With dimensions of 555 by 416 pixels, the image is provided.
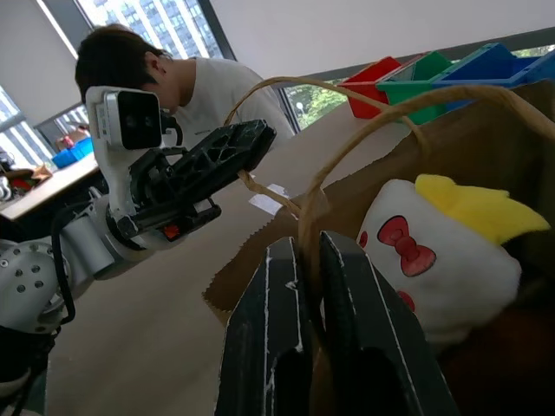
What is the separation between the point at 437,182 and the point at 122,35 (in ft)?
2.872

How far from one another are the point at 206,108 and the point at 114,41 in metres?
0.265

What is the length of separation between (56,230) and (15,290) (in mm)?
50

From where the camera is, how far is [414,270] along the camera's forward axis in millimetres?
175

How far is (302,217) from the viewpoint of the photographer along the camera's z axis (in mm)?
94

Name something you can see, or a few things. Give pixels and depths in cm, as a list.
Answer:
- red bow (402, 243): 18.3 cm

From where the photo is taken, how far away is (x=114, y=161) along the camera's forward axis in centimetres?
23.4

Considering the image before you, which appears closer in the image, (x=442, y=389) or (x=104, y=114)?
(x=442, y=389)

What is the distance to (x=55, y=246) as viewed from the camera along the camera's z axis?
0.839 ft

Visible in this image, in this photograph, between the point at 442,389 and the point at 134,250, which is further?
the point at 134,250

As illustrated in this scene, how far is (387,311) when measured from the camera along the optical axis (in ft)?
0.212

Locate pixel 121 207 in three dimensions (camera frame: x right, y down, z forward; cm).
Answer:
(-10.7, 0.0, 24.0)

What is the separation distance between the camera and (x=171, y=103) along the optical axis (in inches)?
34.69

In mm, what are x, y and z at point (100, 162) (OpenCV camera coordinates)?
(-121, -32, 236)

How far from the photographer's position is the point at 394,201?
19.6cm

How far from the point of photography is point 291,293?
69 millimetres

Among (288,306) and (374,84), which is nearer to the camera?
(288,306)

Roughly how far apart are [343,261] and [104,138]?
0.207 m
